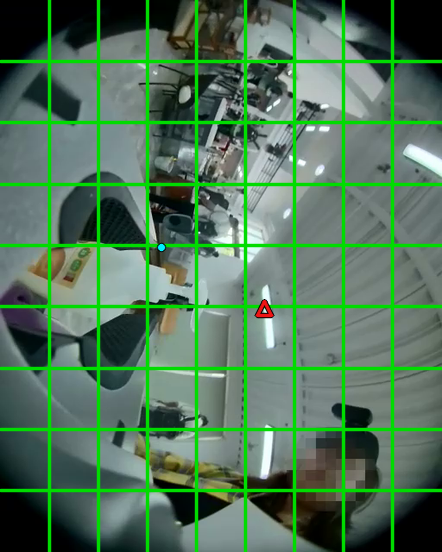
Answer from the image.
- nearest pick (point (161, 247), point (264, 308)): Point (264, 308).
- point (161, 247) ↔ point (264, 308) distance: 2.84m.
